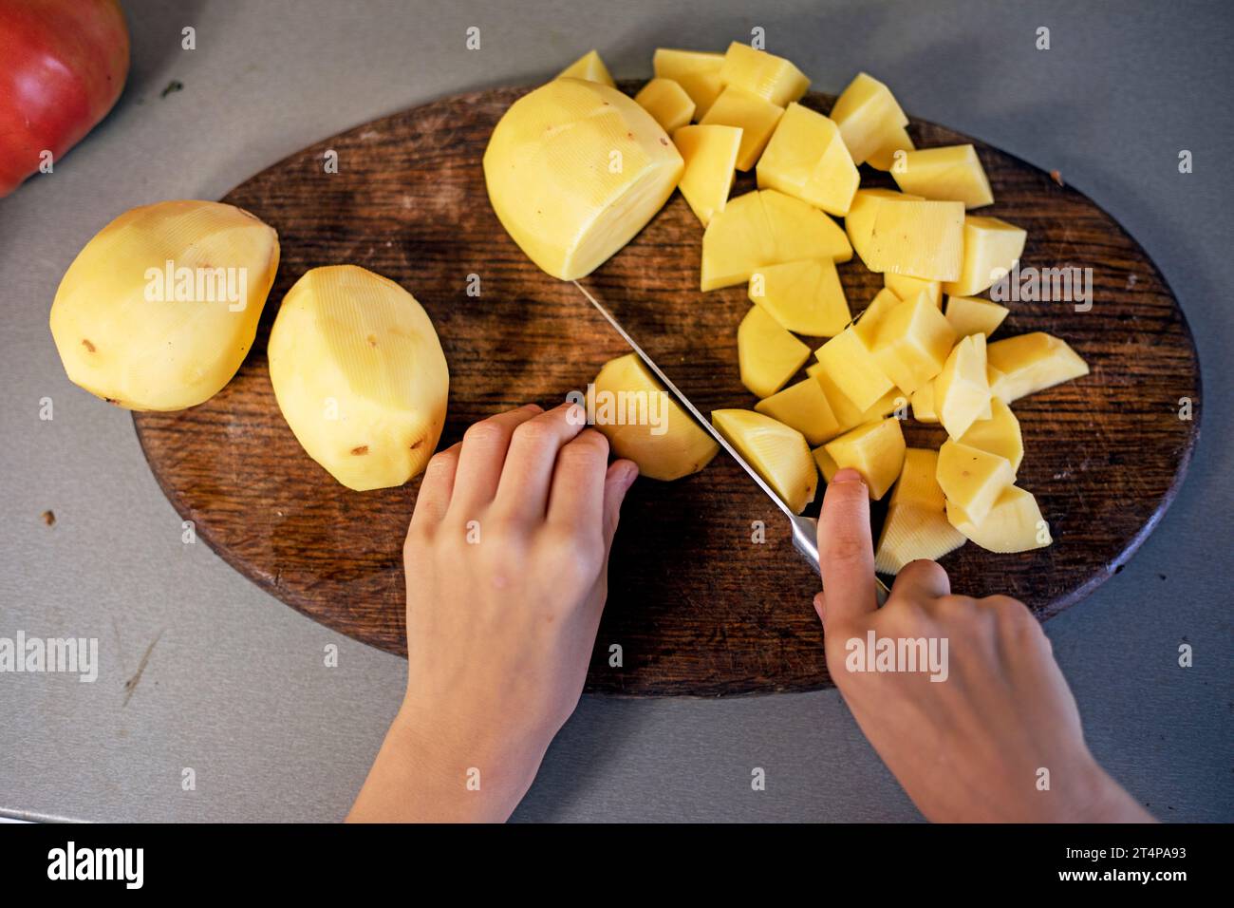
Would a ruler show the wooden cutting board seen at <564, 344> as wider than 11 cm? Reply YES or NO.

YES

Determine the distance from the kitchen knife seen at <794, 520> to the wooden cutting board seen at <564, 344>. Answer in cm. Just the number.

11.2

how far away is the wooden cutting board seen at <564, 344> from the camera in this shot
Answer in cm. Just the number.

44.4

